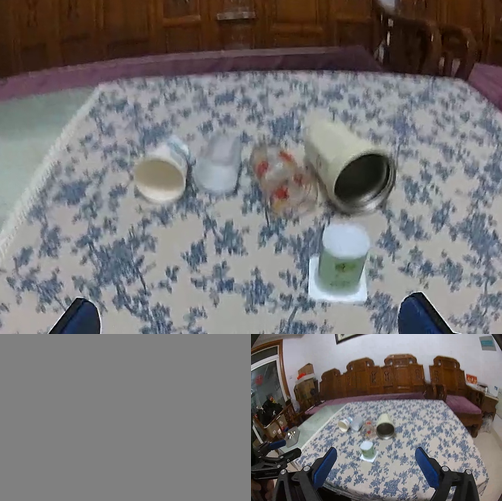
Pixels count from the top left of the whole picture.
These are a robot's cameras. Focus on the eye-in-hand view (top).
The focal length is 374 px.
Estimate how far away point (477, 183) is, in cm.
52.3
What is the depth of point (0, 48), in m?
1.406
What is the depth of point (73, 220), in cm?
47.1
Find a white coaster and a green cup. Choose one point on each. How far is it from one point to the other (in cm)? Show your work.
White coaster: at (338, 297), depth ≈ 37.1 cm
Green cup: at (345, 259), depth ≈ 34.0 cm
Offset in the image plane ≈ 4.7 cm
Depth offset = 37.1 - 34.0 = 3.1 cm
Distance = √(offset in the image plane² + depth offset²) = √(4.7² + 3.1²) = 5.6 cm
